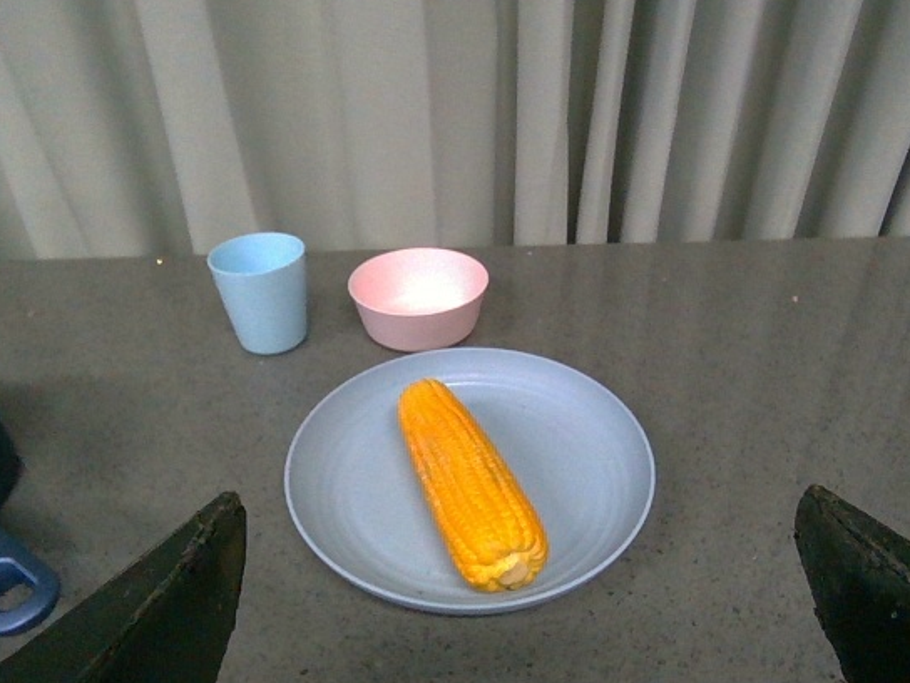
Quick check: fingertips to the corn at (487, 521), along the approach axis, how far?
18.2cm.
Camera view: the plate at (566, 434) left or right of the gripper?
Right.
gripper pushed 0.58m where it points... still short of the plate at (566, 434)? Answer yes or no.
No.
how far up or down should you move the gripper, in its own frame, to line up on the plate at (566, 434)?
Down: 20.7cm.
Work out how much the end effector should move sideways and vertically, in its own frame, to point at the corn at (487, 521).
Right: 0.4cm / down: 17.7cm.
